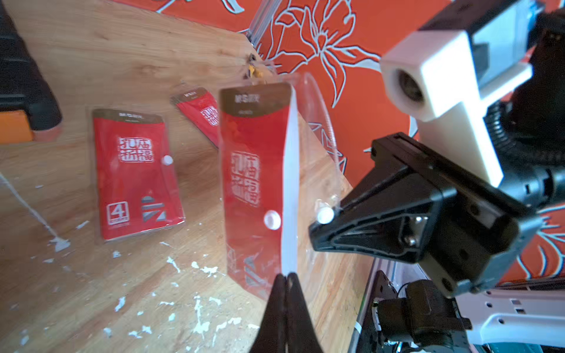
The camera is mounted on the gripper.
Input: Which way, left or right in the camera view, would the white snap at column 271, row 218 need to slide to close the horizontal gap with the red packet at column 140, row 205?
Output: Left
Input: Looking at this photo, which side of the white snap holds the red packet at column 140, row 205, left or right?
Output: Left
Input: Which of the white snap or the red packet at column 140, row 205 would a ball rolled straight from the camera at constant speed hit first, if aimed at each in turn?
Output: The white snap
